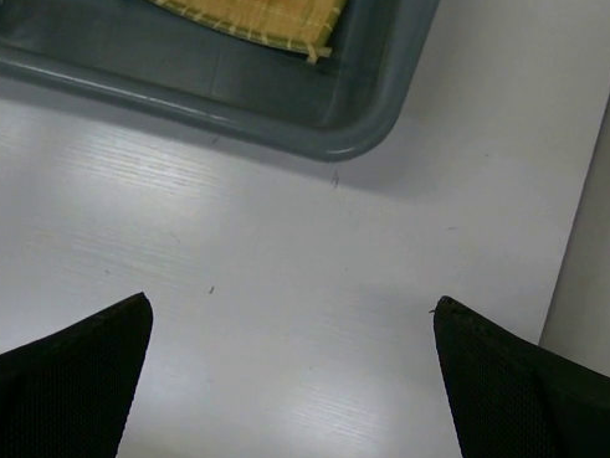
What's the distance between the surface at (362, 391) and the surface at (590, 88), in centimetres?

36.4 cm

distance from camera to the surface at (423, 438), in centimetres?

46.9 cm

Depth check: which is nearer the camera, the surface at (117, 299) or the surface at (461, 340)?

the surface at (461, 340)

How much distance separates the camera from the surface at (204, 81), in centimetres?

45.2 cm

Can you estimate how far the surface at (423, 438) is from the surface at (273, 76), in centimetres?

37.5 cm

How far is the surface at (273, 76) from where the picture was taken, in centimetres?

45.1 cm

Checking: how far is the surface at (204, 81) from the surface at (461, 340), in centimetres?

39.2 cm

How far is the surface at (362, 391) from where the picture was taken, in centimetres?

46.7 cm

